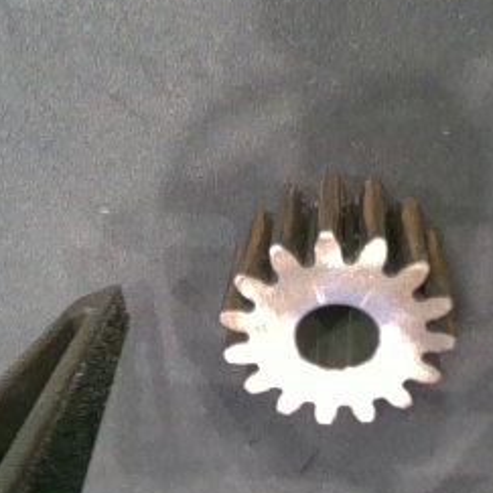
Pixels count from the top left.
Input: Jaw opening for the small gear at pixel <337, 305> (metres)?
Output: Best guess: 0.039 m.
